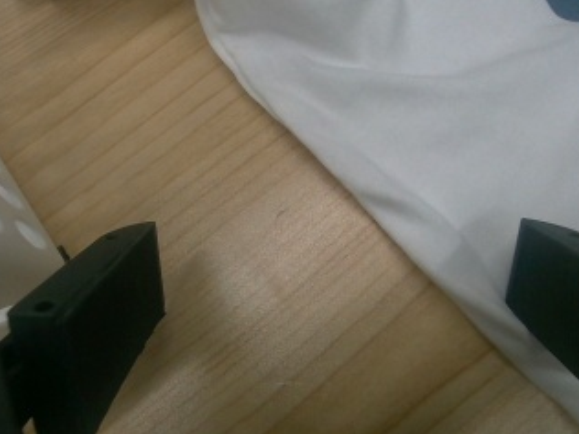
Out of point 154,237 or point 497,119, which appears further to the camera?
point 497,119

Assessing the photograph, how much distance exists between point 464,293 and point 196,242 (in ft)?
0.240

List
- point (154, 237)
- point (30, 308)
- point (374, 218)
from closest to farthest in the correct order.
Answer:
point (30, 308) < point (154, 237) < point (374, 218)

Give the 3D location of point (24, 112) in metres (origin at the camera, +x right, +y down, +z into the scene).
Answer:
(-0.088, -0.035, 0.130)

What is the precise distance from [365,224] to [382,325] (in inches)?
1.06

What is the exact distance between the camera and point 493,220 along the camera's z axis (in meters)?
0.106

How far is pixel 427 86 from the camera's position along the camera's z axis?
118mm

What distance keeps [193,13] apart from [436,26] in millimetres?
81

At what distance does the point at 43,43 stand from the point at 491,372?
0.173 meters

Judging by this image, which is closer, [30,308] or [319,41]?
[30,308]

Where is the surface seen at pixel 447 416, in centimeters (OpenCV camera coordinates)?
(3.8, 4.8, 9.5)

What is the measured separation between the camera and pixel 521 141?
4.37 inches

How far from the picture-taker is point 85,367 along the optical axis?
0.204ft

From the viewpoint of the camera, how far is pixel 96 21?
5.43 inches

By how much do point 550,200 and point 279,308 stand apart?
3.09 inches

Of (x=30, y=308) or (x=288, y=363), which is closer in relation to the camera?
(x=30, y=308)

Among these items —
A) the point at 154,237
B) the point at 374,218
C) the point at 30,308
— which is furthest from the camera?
the point at 374,218

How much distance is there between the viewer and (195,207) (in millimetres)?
116

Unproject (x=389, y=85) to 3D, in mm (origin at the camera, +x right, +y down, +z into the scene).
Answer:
(30, -40, 120)

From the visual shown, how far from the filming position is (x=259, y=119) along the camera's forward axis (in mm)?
121

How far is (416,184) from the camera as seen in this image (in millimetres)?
111

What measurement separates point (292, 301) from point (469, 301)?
0.046 m

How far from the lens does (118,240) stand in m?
0.080
